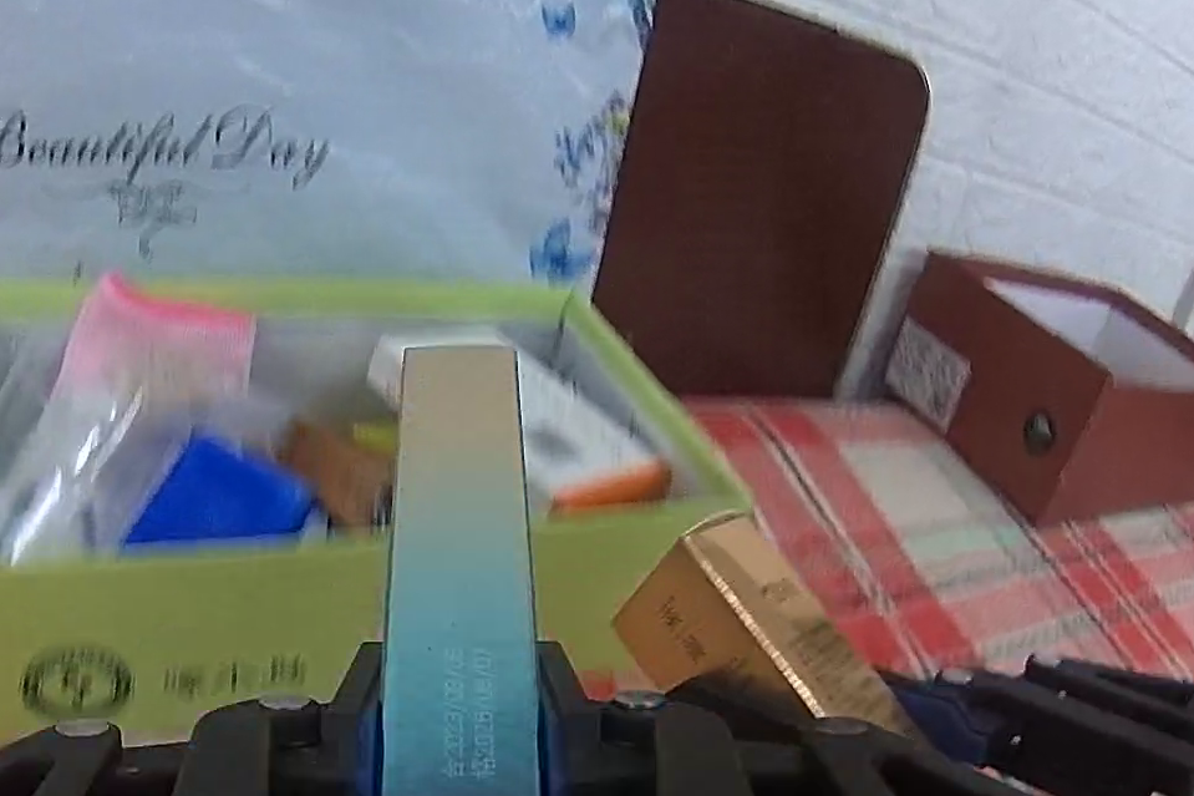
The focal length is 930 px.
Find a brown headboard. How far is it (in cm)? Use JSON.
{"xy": [763, 193], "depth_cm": 49.4}
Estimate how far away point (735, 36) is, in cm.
43.8
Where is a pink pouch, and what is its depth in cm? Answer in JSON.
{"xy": [159, 343], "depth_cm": 32.5}
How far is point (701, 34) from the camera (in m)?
0.433
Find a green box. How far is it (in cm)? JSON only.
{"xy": [228, 592], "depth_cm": 24.8}
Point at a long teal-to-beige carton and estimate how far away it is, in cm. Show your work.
Position in the image: (458, 542)
Opposite edges: (385, 629), (535, 629)
Size in the image = 535 - 385 = 150 px
Physical size ~ 2.0 cm
Distance from the camera = focal length * physical size / size in the image = 930 * 2.0 / 150 = 12.4 cm
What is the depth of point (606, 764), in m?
0.098
